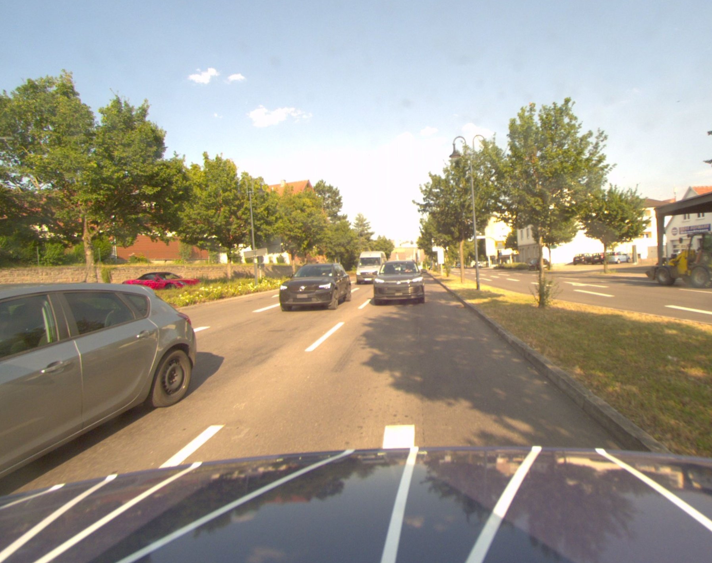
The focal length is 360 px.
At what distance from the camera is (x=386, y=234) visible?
6954cm

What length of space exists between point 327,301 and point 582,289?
12.3 meters

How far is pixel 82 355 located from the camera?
358 cm

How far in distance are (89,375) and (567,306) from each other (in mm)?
10720

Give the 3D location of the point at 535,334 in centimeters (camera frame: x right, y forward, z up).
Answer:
(353, 661, -104)

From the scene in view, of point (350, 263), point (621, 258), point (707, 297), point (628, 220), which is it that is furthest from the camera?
point (350, 263)

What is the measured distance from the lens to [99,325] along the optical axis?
3.89m

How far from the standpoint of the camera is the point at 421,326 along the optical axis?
9108 mm

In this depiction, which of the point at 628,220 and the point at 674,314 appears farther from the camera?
the point at 628,220

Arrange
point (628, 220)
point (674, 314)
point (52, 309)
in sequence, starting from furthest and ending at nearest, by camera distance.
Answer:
point (628, 220), point (674, 314), point (52, 309)

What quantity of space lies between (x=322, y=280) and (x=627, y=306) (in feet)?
32.6

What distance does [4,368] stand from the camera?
3.26 meters

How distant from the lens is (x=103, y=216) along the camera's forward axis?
1410 centimetres

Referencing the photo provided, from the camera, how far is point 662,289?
14.1 meters

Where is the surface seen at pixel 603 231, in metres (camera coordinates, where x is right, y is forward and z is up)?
(20.69, 27.03, 4.13)

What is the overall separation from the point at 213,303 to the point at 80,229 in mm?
5258

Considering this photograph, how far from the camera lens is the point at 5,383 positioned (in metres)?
2.97

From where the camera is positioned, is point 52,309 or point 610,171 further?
point 610,171

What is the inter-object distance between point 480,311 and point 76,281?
26.8 metres

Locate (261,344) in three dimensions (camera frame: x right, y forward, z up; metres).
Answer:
(-1.96, 8.42, -1.35)

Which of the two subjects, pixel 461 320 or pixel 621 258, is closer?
pixel 461 320

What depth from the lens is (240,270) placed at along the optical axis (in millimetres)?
39491

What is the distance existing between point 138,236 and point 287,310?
21.7 feet
